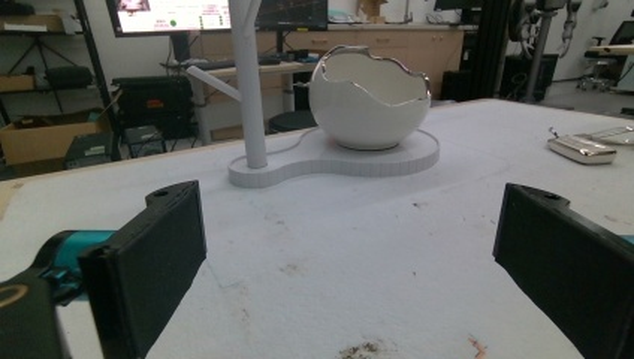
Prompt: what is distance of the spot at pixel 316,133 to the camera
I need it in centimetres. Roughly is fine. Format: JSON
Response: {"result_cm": 43}

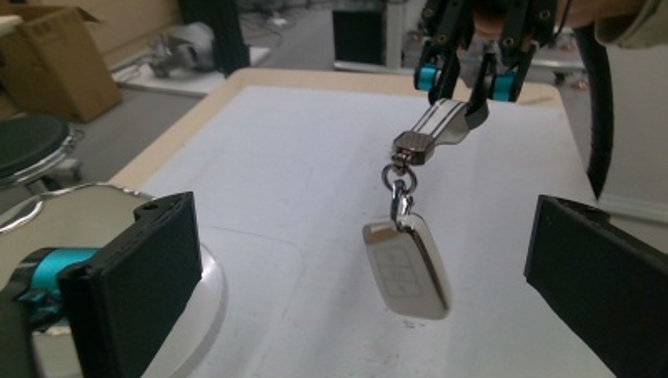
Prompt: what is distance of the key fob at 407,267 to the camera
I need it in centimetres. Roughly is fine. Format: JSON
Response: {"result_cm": 19}

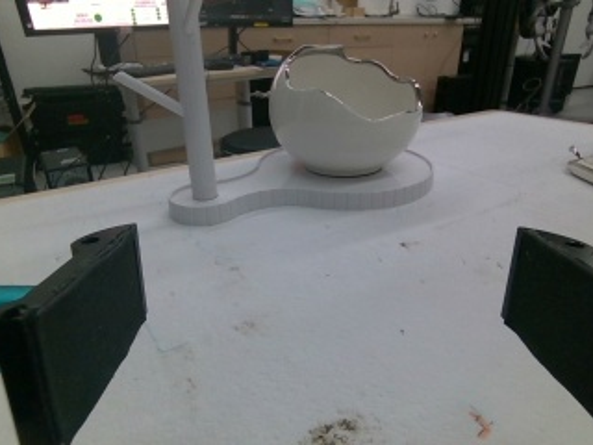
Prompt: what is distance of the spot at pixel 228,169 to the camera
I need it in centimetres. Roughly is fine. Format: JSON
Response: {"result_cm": 39}

